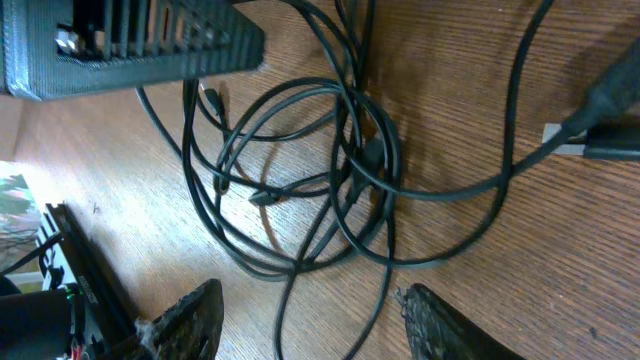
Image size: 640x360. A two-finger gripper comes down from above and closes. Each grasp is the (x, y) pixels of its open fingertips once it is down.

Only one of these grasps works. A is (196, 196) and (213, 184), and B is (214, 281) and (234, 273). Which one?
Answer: A

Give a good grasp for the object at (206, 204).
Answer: [[186, 218], [226, 179]]

